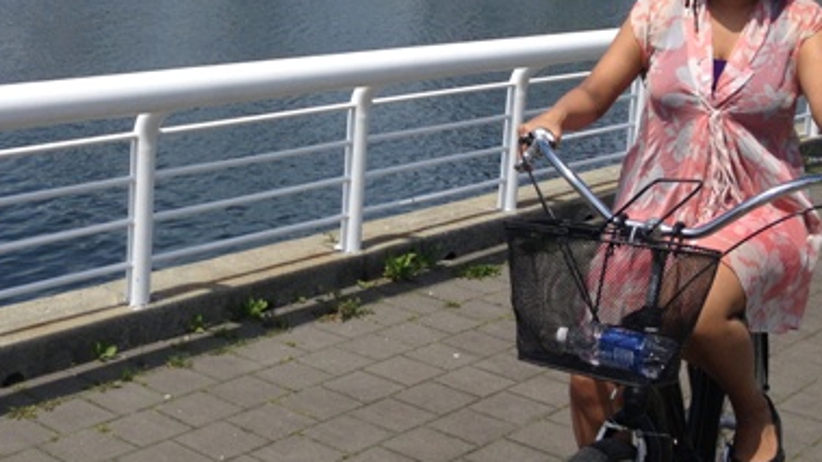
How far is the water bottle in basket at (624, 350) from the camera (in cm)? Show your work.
Opposite edges: (555, 340), (677, 352)
Real size ≈ 25.6 cm
Size in the image = √((677 - 555)² + (352 - 340)²) = 123 px
Focal length ≈ 1290 px
Depth = focal length × real size / size in the image = 1290 × 25.6 / 123 = 268.5 cm
